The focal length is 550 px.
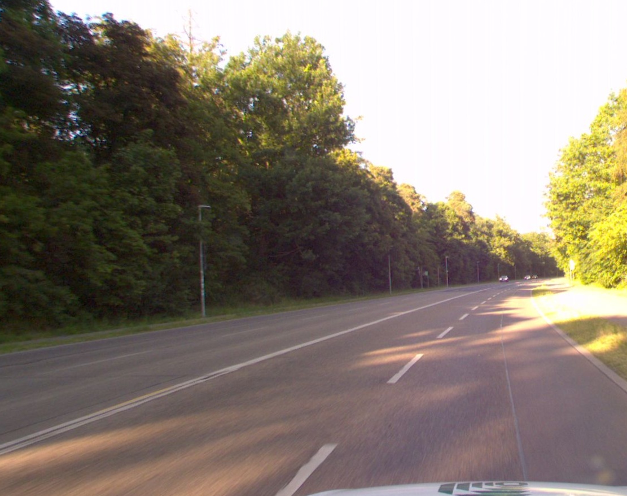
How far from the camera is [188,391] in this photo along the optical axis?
8.43 metres

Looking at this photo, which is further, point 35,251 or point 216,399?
point 35,251

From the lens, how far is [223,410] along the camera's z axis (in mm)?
6977

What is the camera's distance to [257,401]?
24.2 ft

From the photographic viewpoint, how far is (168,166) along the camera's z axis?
27.7 metres

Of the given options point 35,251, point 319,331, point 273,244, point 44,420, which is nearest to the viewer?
point 44,420

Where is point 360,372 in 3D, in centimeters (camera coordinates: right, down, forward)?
(80, 200, 898)

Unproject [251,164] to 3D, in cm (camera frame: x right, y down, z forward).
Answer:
(-377, -584, 4227)

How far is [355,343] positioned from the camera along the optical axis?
13.1 metres

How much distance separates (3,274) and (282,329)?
347 inches

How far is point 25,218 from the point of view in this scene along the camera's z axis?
20.1 meters

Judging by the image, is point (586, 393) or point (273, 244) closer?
point (586, 393)

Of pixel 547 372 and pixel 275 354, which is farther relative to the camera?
pixel 275 354

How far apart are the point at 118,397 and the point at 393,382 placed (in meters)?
3.64

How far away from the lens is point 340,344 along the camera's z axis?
13.1 metres

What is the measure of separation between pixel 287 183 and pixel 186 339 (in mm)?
22563

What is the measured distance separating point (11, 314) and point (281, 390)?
616 inches

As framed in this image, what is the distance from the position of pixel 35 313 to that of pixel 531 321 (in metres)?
16.5

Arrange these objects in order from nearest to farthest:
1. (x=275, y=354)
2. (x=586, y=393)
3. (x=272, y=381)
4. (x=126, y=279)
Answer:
(x=586, y=393)
(x=272, y=381)
(x=275, y=354)
(x=126, y=279)

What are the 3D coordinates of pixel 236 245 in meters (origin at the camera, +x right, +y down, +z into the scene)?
(-4.13, -0.10, 35.89)

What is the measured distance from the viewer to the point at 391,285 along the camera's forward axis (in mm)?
62209

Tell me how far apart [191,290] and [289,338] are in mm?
17921

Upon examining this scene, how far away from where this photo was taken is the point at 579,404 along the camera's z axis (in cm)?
574
